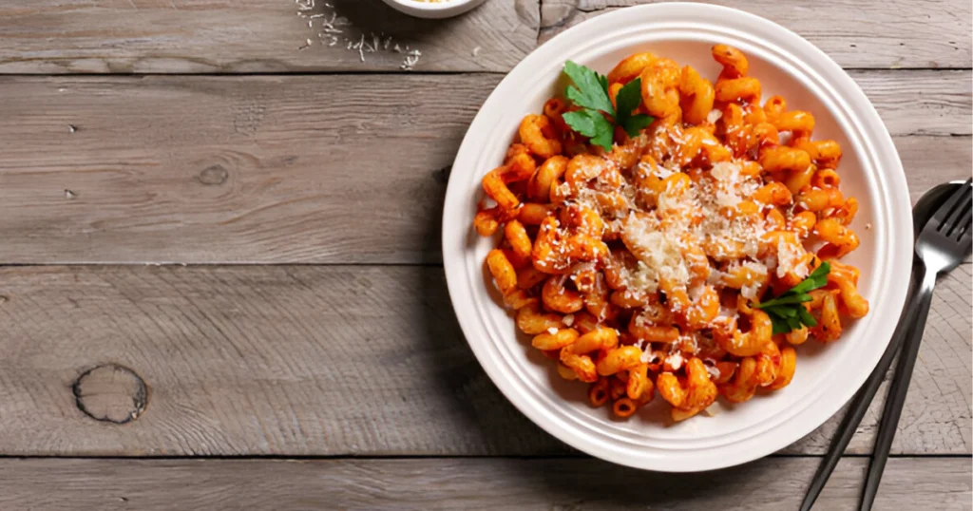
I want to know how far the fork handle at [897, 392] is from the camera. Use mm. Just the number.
625
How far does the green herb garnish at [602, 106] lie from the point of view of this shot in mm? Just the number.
563
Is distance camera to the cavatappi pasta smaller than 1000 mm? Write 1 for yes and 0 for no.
1
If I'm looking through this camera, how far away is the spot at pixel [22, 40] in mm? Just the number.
641
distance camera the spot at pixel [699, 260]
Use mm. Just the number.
552
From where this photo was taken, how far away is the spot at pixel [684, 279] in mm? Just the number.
551
